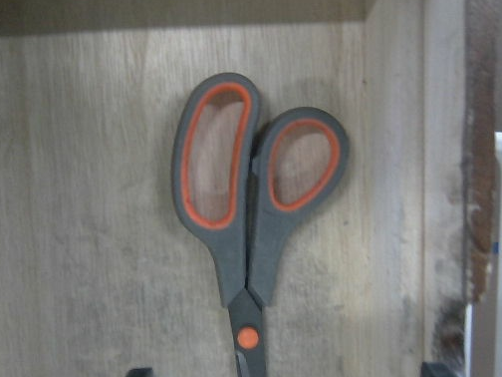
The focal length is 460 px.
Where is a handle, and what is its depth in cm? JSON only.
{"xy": [220, 116], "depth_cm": 20.9}
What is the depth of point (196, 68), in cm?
20.5
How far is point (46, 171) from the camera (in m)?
0.206
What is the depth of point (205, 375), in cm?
22.4
